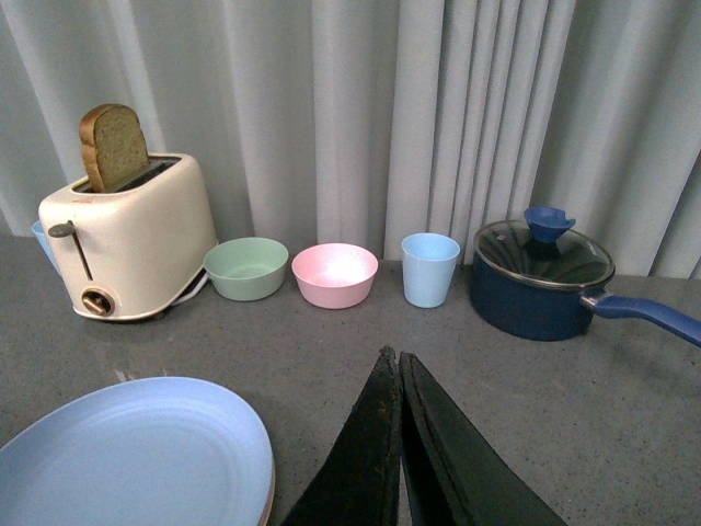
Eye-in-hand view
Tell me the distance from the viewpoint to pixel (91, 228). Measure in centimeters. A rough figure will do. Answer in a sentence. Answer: That's 47 centimeters.
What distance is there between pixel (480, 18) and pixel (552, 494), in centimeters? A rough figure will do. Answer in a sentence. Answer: I'd say 49 centimeters.
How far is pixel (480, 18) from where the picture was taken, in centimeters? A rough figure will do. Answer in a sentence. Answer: The camera is 49 centimeters from pixel (480, 18).
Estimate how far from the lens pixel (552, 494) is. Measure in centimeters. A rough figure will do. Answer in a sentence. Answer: I'd estimate 36 centimeters.
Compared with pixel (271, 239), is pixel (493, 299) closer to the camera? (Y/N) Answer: Y
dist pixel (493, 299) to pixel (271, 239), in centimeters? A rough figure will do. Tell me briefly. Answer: approx 33 centimeters
